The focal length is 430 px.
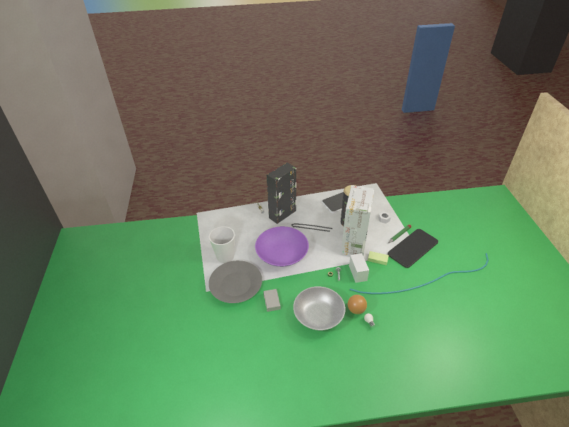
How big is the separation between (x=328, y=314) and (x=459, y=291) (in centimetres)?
35.7

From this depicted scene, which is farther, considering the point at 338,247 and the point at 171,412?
the point at 338,247

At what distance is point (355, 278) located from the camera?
1.143m

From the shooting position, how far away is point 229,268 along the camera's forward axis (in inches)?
46.55

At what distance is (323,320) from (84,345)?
58.4 centimetres

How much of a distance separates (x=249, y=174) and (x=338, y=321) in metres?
1.648

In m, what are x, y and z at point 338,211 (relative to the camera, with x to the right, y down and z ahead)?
(0.172, -0.006, 1.360)

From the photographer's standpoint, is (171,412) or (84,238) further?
(84,238)

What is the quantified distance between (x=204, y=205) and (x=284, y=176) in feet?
4.032

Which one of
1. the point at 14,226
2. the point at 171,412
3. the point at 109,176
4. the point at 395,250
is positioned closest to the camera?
the point at 171,412

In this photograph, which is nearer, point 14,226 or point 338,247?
point 14,226

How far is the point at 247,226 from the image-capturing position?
1.319 meters

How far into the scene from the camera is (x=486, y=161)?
263.2cm

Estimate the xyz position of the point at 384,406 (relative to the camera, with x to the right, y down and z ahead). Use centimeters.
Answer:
(21.4, 41.1, 91.0)

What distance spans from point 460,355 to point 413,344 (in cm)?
10.7

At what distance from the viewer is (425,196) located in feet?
4.624

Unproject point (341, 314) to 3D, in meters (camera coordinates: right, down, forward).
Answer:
(0.141, 0.249, 1.051)

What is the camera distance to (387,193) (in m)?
2.423

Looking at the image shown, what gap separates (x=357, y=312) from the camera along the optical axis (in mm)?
1056

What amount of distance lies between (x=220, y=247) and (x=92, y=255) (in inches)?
15.79

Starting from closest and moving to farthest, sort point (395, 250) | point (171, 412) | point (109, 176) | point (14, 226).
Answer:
point (171, 412)
point (14, 226)
point (395, 250)
point (109, 176)

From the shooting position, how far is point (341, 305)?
106.8 cm

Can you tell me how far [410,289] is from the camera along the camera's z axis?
1130 mm
